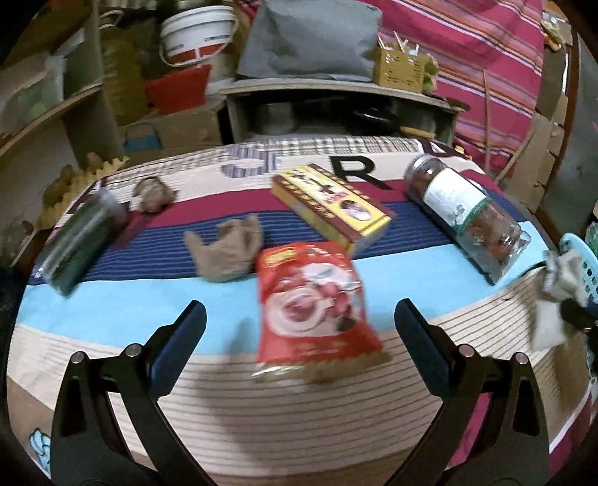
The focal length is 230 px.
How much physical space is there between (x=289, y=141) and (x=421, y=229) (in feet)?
0.721

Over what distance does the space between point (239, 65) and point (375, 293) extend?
89.1 cm

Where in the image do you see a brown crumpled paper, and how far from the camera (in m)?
(224,251), 0.150 m

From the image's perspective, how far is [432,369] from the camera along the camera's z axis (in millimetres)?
66

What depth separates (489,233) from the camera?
0.487ft

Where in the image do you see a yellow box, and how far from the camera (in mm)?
(333, 206), 202 mm

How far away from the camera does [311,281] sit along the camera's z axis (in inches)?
6.10

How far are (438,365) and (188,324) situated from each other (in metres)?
0.102

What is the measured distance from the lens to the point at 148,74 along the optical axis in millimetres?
582

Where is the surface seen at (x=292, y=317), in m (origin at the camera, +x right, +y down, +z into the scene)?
(-0.004, 0.049, 0.138)

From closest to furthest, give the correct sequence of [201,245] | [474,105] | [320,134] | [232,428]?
[232,428], [201,245], [320,134], [474,105]

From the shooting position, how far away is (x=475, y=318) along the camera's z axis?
0.137 m

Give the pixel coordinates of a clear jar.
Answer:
(467, 224)

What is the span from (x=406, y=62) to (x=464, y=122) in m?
0.713

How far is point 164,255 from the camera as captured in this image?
0.631ft

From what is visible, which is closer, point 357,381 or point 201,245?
point 357,381

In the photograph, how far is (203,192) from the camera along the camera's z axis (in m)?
0.257

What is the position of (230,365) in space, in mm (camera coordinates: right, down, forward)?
(-44, 81, 128)

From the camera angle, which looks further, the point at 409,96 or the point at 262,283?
the point at 409,96

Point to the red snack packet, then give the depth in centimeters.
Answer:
(310, 303), 14.5 centimeters

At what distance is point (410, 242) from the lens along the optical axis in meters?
0.199
